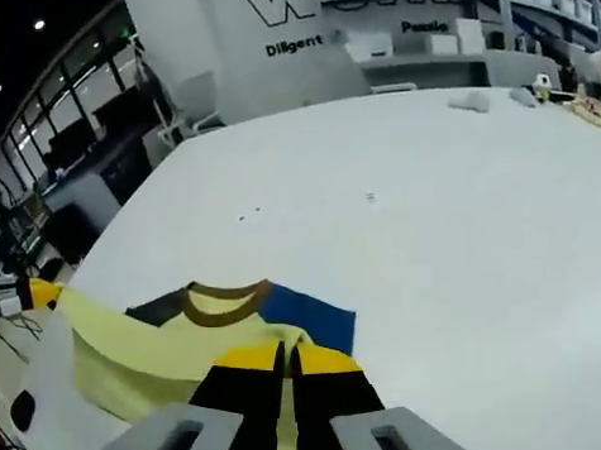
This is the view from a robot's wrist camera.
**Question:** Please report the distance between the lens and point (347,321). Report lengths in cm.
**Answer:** Around 27.5 cm.

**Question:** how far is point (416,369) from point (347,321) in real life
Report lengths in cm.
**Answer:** ~9.4 cm

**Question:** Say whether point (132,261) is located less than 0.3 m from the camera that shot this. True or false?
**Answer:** False

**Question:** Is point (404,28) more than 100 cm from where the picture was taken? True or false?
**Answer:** True

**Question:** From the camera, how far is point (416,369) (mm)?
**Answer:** Looks like 216 mm.

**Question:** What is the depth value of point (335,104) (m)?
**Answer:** I'd estimate 0.848 m.

